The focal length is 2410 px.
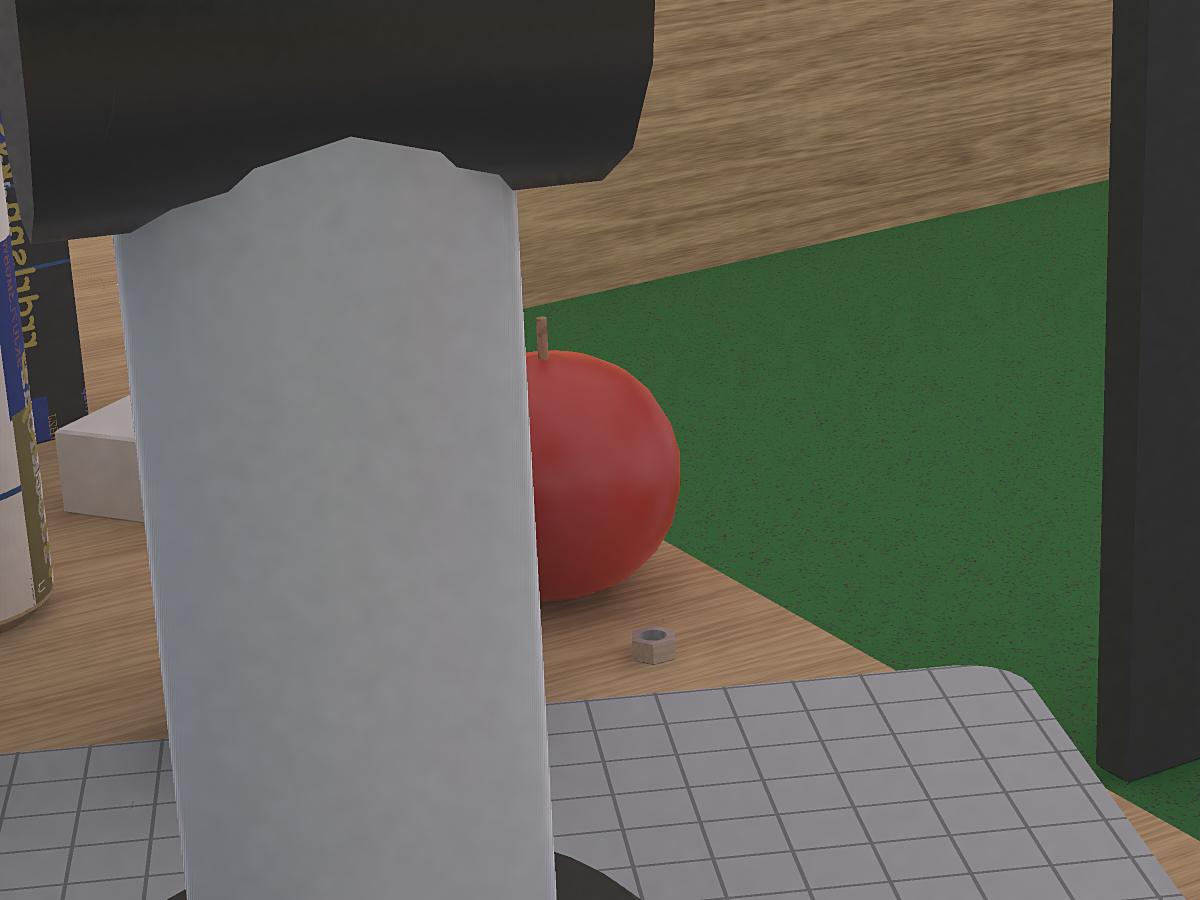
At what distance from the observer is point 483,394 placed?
315 mm

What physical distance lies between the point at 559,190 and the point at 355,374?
3.024m

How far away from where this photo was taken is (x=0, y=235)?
0.560 meters

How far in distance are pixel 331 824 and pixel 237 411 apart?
58mm

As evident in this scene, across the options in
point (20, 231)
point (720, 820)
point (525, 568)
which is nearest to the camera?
point (525, 568)

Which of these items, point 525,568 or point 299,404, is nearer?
point 299,404

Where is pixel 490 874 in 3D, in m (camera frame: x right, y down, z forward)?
(-0.015, 0.058, 0.332)

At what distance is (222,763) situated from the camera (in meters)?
0.324

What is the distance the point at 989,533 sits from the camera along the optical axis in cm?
242.2

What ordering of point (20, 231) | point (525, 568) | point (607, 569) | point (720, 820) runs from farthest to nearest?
point (20, 231)
point (607, 569)
point (720, 820)
point (525, 568)

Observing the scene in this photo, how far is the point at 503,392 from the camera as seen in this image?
318 mm

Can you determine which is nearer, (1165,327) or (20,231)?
(20,231)

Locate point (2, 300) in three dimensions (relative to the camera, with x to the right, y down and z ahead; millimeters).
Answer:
(-139, -35, 562)

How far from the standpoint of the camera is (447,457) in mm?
311

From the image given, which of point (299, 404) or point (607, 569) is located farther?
point (607, 569)

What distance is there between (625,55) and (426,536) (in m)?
0.067

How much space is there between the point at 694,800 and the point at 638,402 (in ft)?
0.394

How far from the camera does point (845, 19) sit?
138.59 inches

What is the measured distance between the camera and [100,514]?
65.5cm

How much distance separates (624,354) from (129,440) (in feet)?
8.039

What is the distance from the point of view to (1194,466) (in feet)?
6.013

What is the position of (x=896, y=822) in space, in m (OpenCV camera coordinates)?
(0.057, 0.072, 0.468)

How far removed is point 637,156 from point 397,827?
308.0cm
